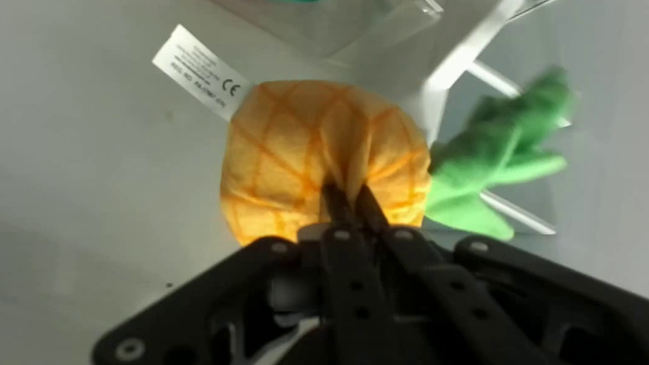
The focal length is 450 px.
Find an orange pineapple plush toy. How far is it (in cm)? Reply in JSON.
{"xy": [317, 134], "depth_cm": 16.4}
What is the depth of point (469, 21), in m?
0.242
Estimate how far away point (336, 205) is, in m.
0.149
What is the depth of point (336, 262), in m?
0.108
